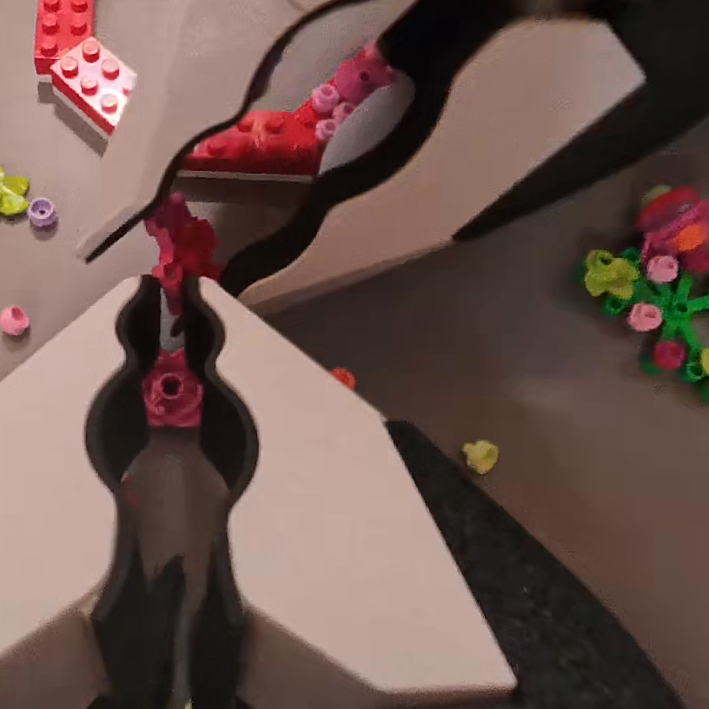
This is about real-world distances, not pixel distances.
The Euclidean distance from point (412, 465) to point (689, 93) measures 3.5 in.
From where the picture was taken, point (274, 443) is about 3.6 in away.
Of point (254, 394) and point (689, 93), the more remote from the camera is point (689, 93).
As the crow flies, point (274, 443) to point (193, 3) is 3.1 in.
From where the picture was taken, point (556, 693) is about 2.8 in away.
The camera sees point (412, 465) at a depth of 3.7 in.
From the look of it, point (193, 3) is 4.6 in from the camera.
